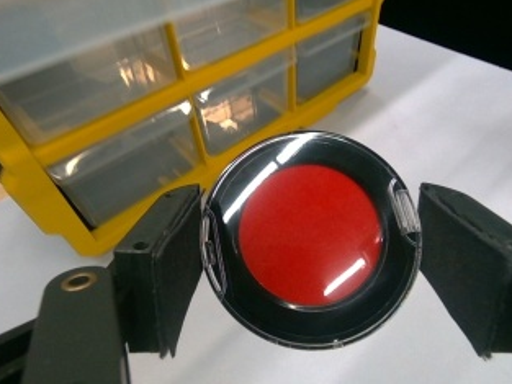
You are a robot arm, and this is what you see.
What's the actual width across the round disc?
4.7 cm
